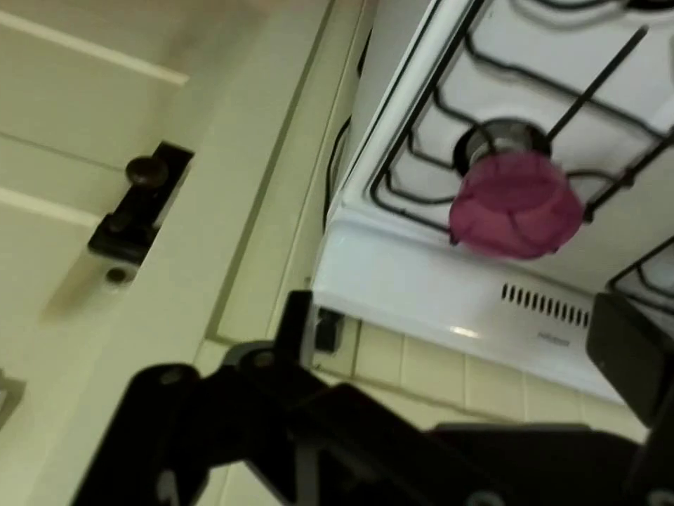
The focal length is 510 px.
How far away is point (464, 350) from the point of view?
2.057 ft

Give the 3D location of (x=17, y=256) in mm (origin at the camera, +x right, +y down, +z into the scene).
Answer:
(-442, 4, 728)

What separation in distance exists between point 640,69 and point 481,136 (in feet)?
0.463

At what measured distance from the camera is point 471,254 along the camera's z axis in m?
0.683

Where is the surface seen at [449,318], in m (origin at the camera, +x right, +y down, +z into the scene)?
(0.140, 0.081, 0.636)

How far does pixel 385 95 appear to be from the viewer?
20.00 inches

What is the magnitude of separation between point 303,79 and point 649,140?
0.561 meters

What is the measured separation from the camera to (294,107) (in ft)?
2.705

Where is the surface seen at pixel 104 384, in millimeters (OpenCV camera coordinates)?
(-239, 136, 537)

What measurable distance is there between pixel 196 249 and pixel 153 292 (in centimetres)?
7.7

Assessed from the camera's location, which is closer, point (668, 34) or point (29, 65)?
point (668, 34)

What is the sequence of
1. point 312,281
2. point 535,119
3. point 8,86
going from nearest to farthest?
1. point 535,119
2. point 312,281
3. point 8,86

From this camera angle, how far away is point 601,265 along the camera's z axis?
0.600 m

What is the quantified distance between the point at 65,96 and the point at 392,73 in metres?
0.630

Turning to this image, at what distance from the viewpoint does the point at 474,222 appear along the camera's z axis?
518 millimetres

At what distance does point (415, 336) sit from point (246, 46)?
69.3cm

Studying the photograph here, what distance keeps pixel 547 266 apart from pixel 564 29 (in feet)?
0.992

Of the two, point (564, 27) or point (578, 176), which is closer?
point (564, 27)

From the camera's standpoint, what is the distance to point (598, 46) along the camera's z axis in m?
0.410

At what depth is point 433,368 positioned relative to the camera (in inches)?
25.54

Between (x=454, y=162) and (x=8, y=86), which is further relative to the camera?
(x=8, y=86)

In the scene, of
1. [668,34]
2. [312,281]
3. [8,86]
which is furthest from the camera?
[8,86]

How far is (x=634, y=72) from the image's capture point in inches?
16.45
